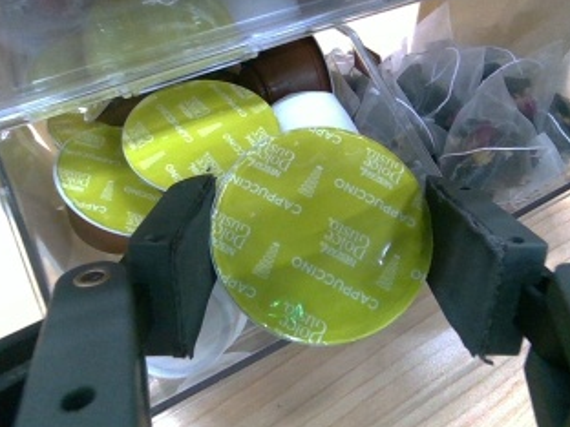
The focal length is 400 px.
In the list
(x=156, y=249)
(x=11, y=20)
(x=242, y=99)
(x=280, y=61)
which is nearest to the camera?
(x=156, y=249)

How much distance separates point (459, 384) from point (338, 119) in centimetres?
12.9

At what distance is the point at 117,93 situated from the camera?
0.387 ft

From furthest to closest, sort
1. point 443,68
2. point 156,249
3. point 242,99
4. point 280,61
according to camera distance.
1. point 443,68
2. point 280,61
3. point 242,99
4. point 156,249

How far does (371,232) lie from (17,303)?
0.708 feet

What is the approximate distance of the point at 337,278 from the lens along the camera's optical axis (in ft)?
0.27

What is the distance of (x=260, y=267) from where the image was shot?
84mm

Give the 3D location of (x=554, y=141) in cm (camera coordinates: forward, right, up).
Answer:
(18.2, 12.7, 3.4)

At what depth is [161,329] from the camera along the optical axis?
0.07 metres

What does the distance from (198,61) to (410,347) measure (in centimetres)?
15.5

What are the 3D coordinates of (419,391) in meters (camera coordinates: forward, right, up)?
(0.175, 0.060, -0.079)

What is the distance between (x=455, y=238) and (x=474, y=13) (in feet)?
0.64

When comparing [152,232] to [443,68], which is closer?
[152,232]

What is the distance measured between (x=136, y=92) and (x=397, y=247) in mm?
89

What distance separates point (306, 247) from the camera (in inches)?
3.33

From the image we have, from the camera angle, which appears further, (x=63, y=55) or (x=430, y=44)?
(x=430, y=44)

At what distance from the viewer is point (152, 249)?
69 millimetres

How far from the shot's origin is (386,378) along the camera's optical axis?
17.9 cm

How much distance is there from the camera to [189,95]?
0.468 ft

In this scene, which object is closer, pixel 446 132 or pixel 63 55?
pixel 63 55

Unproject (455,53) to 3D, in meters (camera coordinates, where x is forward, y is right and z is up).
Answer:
(0.194, 0.085, 0.080)

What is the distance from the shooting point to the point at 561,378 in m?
0.06

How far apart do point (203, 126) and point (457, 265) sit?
0.304ft
